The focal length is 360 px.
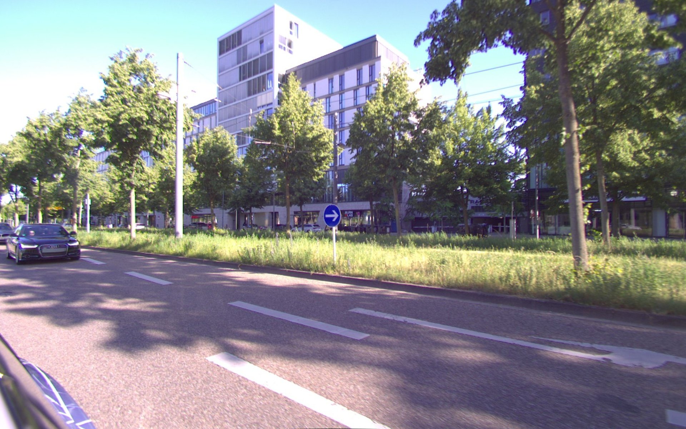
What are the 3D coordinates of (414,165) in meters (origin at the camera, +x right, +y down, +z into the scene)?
(4.35, -2.62, 20.22)

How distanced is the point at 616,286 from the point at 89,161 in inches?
1260

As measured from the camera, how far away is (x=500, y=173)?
98.9 feet

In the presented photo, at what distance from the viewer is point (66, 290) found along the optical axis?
798 centimetres

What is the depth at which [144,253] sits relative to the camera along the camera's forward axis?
15.3m

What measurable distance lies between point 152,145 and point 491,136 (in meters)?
23.9

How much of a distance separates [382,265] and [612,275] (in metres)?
4.47

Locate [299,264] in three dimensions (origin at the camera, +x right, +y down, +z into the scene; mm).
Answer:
(-1016, 1325, 9529)

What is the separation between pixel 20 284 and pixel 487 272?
10998 millimetres

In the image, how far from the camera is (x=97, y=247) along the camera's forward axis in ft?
61.9

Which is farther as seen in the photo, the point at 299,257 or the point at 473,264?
the point at 299,257

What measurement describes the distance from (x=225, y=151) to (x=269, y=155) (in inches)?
219

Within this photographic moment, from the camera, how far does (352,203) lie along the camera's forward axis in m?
55.2

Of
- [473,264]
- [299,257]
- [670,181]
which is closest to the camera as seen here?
[473,264]

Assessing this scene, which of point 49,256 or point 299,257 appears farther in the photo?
point 49,256

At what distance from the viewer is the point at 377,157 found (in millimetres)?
22779

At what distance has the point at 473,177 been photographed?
28.4 metres

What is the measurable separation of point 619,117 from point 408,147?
9627 mm

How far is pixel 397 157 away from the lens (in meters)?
24.5

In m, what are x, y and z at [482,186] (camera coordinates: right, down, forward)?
(12.10, -2.16, 29.76)

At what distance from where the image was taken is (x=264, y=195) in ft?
157

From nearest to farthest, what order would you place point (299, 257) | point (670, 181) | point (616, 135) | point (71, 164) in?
point (299, 257) < point (616, 135) < point (670, 181) < point (71, 164)
